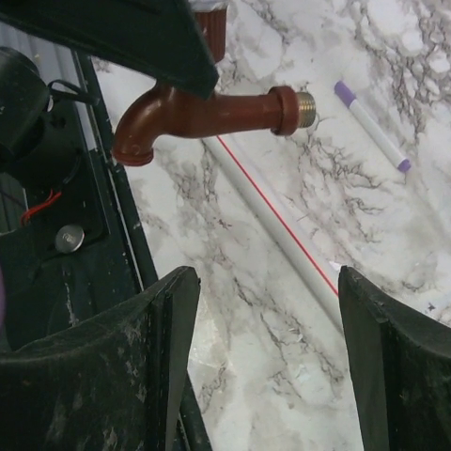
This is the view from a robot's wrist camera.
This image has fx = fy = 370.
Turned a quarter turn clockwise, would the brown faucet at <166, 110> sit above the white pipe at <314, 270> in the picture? yes
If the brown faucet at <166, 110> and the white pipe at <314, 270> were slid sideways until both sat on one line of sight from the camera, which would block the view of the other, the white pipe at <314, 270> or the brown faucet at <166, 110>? the brown faucet
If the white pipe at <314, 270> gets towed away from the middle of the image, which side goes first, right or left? right
